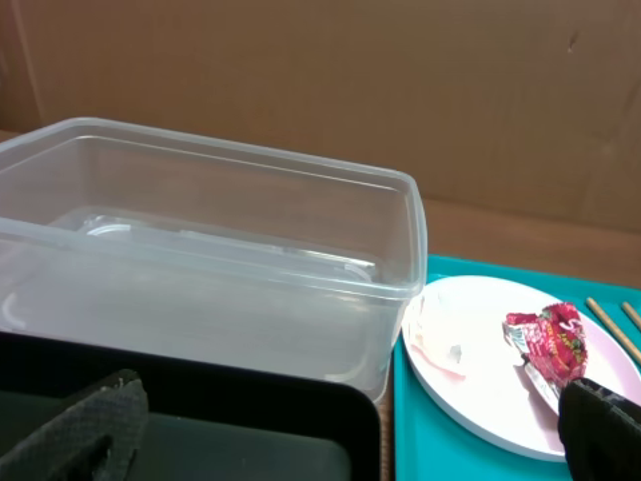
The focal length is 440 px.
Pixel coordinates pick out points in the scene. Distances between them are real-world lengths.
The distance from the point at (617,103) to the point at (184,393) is 23 inches.
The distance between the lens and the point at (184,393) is 10 inches.
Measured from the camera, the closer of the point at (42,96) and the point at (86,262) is the point at (86,262).
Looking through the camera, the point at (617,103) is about 20 inches away.
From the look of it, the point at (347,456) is 10 inches from the camera.
